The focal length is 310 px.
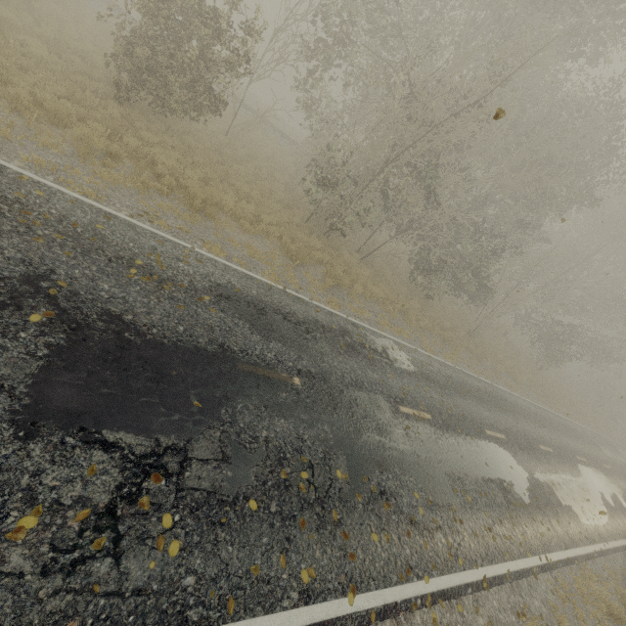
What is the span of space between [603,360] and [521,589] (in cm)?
2612

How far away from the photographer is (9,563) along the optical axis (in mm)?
2768

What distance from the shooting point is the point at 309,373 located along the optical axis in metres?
7.25

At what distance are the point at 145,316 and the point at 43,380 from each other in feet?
6.02

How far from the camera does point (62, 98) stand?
947cm

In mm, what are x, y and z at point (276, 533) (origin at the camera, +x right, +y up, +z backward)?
(-511, -3075, -4363)

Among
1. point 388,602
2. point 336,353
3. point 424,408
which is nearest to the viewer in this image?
point 388,602

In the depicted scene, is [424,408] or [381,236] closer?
[424,408]

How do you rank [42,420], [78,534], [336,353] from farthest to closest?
1. [336,353]
2. [42,420]
3. [78,534]

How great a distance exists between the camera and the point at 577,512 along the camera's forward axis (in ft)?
38.3

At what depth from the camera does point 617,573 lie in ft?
34.2

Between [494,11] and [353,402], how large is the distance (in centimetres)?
1933

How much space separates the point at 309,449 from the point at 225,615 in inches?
101

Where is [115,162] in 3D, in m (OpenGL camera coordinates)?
(-5.62, 4.28, -8.93)

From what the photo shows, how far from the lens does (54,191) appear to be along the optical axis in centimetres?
635

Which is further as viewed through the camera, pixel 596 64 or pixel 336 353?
pixel 596 64

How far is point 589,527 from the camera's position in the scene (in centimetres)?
1141

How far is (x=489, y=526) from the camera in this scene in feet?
25.0

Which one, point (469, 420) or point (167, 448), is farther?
point (469, 420)

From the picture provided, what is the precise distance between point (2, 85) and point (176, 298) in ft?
27.1

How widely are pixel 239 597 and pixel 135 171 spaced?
10.1 m

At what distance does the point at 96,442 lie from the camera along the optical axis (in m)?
3.75

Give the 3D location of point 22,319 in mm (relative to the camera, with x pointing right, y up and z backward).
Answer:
(-3862, -85, -4168)
